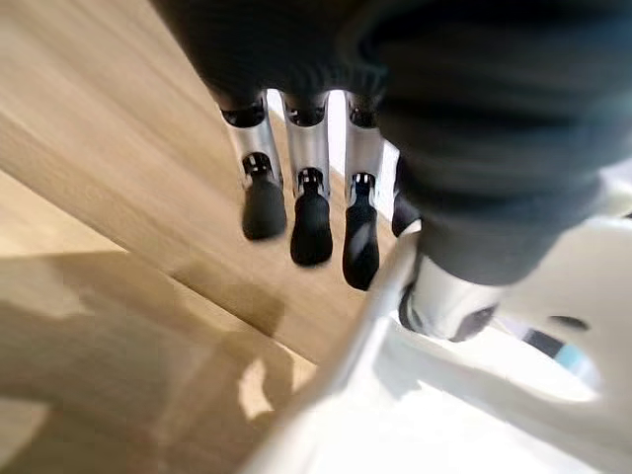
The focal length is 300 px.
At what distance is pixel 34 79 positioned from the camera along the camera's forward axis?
9.9 cm

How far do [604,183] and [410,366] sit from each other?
0.054m

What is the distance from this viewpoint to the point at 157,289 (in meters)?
0.110

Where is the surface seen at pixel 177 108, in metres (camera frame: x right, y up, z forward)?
(-0.060, 0.055, 0.121)

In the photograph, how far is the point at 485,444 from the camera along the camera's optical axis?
0.231 feet

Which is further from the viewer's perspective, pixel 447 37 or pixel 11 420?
pixel 11 420

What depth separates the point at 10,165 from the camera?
0.093 metres

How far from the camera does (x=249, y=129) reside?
0.326ft

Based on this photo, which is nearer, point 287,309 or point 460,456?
point 460,456

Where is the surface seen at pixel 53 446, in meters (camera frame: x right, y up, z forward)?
(-0.078, -0.058, 0.084)

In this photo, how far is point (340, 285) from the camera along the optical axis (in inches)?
4.67

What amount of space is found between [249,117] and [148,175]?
0.049 m

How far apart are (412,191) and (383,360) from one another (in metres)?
0.039

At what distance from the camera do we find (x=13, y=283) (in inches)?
3.50

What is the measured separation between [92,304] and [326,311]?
79 millimetres

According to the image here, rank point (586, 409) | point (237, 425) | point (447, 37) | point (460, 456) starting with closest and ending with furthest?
point (447, 37)
point (460, 456)
point (586, 409)
point (237, 425)

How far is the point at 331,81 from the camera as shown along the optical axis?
0.213ft

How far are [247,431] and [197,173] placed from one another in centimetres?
10.3

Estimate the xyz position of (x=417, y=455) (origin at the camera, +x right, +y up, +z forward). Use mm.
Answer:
(20, -46, 65)

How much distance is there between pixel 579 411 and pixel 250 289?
0.107 meters

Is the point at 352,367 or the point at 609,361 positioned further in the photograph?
the point at 609,361

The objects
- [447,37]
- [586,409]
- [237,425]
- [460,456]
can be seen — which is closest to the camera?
[447,37]

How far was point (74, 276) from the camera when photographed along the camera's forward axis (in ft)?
0.320
